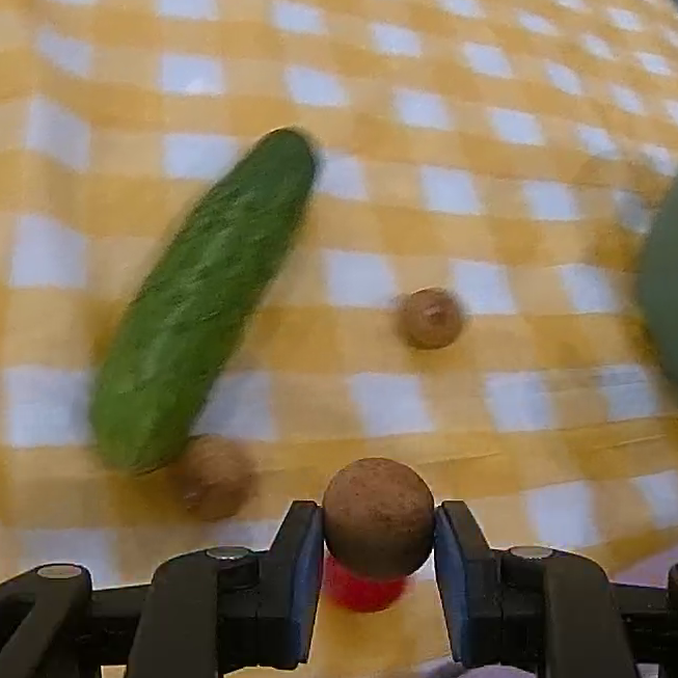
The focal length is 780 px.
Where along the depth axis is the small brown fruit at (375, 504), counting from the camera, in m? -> 0.141 metres
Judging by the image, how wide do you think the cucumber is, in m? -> 0.036 metres
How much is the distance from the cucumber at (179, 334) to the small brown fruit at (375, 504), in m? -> 0.113 metres
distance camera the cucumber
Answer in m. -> 0.231 metres
